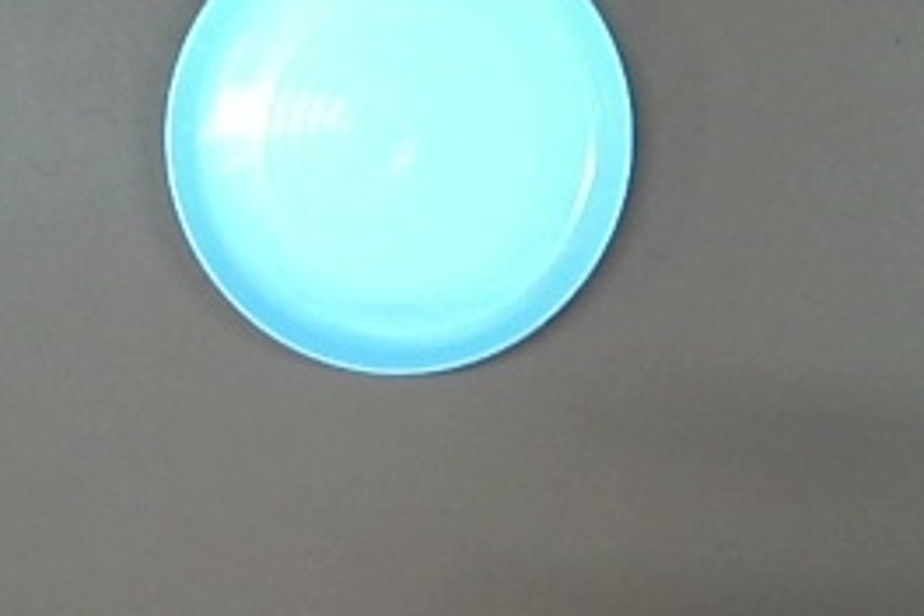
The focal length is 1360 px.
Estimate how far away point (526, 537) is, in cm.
57.6
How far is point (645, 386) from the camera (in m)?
0.566
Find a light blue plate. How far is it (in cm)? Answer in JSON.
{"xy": [400, 92], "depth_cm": 54.7}
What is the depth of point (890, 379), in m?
0.563
